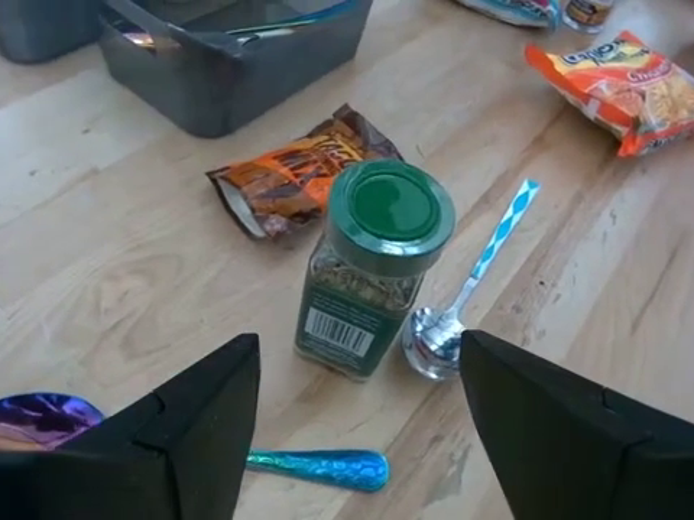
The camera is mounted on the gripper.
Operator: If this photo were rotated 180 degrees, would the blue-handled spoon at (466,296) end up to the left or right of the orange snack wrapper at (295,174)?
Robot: Left
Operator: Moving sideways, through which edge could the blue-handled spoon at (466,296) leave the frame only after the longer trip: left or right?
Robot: Left
